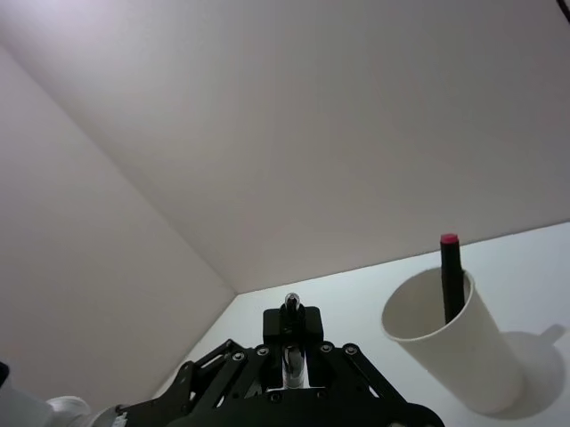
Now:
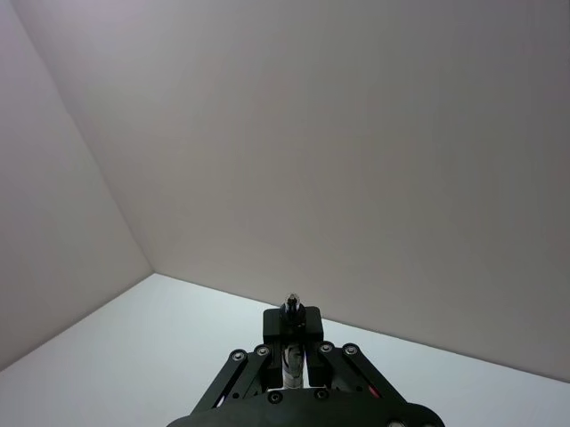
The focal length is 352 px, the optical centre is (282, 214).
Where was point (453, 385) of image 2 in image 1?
[534, 255]
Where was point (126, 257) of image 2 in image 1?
[208, 287]
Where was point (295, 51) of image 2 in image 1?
[289, 35]
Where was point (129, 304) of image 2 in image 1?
[225, 324]
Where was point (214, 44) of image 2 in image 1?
[225, 63]
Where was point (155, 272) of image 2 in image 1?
[238, 293]
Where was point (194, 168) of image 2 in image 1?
[241, 176]
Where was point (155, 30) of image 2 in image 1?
[177, 75]
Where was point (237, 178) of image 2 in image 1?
[279, 166]
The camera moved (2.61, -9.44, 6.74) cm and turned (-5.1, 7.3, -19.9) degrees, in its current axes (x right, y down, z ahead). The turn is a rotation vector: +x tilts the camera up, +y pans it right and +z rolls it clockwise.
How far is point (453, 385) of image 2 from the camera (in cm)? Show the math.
Same point in image 1: (534, 255)
Lens distortion: small
With the camera's turn undone = (534, 255) rotated by (5.1, -7.3, 19.9) degrees = (449, 291)
Parallax in y = 291 - 385 = -94 px
Pixels from centre = 291 - 214 = 77 px
Depth = (focal length * move down - pixels from centre * move ahead) / parallax = (352 * (-9.44) - 77 * 6.74) / (-94) = (-3322.88 - 518.98) / (-94) = -3841.86 / (-94) = 40.9 cm
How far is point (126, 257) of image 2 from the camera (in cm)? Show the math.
Same point in image 1: (208, 287)
Lens distortion: small
With the camera's turn undone = (208, 287) rotated by (5.1, -7.3, 19.9) degrees = (146, 220)
Parallax in y = 220 - 257 = -37 px
Pixels from centre = 220 - 214 = 6 px
Depth = (focal length * move down - pixels from centre * move ahead) / parallax = (352 * (-9.44) - 6 * 6.74) / (-37) = (-3322.88 - 40.44) / (-37) = -3363.32 / (-37) = 90.9 cm
